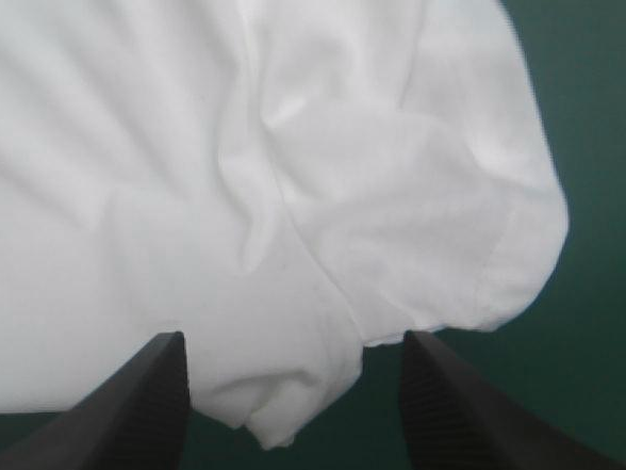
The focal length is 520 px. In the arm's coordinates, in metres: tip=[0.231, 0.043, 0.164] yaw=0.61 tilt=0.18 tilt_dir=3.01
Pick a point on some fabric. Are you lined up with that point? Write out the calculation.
Fabric: pixel (291, 183)
Where the gripper would land: (318, 254)
Error right in the picture ≈ -0.012 m
Error up in the picture ≈ 0.029 m
Picture right, in the arm's axes = (cos(yaw), sin(yaw)) = (cos(0.61), sin(0.61)) = (0.820, 0.573)
Picture up, in the arm's axes = (-sin(yaw), cos(yaw)) = (-0.573, 0.820)
Move = error right × picture right + error up × picture up = -0.012 × (0.820, 0.573) + 0.029 × (-0.573, 0.820) = (-0.026, 0.017) m
Target = tip + move = (0.231, 0.043) + (-0.026, 0.017) = (0.205, 0.060) m
Distance to move = √((-0.026)² + 0.017²) = 0.031 m
Lined up (within 0.02 m)? 0.031 ≥ 0.02, so no
